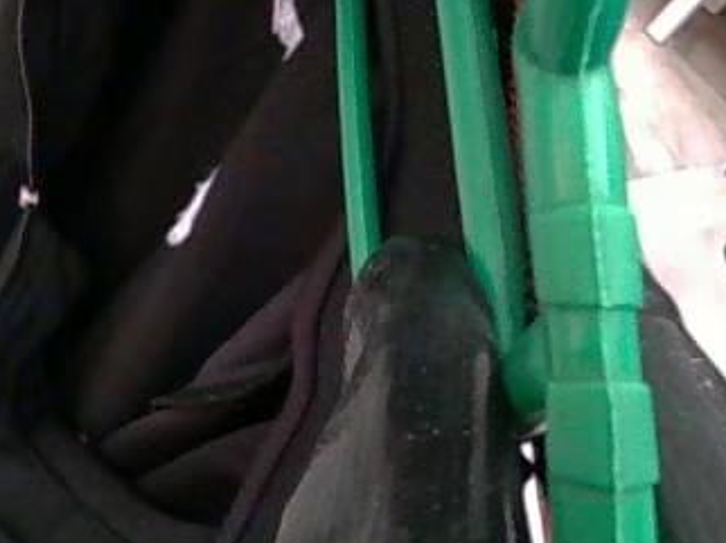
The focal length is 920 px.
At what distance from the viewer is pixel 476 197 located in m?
0.09

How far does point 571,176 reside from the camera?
64mm

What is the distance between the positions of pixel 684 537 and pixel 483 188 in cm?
3.9

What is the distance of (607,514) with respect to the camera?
0.193 ft

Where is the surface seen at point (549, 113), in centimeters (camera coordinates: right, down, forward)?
(1.3, -1.1, 6.5)

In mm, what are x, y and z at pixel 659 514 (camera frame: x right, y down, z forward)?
(20, 16, 61)

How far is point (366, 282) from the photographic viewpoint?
8.6cm

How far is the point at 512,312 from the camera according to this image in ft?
0.26

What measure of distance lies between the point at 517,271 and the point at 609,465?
0.084 feet

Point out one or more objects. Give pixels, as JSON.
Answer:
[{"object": "green hanger", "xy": [591, 294]}]

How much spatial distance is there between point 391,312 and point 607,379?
22 millimetres

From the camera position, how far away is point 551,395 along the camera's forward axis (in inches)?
2.45

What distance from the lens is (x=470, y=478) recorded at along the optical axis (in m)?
0.06

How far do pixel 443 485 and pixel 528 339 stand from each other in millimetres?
15

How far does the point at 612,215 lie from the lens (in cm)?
6.3
